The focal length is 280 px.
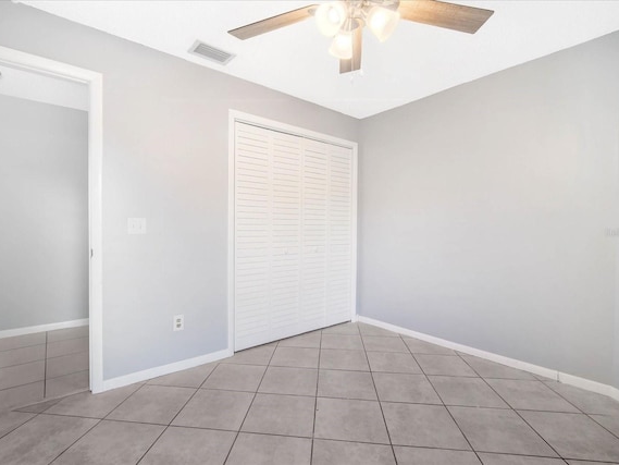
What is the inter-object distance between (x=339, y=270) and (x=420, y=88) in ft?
6.86

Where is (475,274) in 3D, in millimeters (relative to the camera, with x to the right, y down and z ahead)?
(1504, 385, 2626)

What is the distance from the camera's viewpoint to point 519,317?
239 centimetres

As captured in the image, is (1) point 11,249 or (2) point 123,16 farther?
(1) point 11,249

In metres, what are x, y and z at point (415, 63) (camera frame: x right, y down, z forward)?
(0.85, -1.38, 2.34)

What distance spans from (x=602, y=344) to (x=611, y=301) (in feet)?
1.04

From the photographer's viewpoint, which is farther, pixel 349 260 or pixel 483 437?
pixel 349 260

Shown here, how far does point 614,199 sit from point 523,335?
46.1 inches

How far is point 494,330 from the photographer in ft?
8.26

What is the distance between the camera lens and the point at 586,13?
1821 millimetres

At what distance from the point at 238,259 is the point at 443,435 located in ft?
6.29

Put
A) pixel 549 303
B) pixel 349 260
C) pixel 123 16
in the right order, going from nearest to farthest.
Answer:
pixel 123 16 → pixel 549 303 → pixel 349 260

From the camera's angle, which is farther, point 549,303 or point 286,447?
point 549,303

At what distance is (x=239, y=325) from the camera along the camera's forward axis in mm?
2580

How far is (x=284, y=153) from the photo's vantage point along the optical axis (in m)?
2.89

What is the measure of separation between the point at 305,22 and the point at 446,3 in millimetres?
947

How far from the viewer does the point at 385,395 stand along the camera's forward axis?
1980 mm

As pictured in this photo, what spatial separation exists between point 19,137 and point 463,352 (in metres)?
5.01

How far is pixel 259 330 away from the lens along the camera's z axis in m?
2.72

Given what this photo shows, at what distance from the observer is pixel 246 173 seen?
262 cm

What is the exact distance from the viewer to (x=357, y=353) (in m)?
2.66

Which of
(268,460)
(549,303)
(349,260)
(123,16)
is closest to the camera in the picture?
(268,460)

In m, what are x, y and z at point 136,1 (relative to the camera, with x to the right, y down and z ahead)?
(-1.05, -1.40, 1.66)
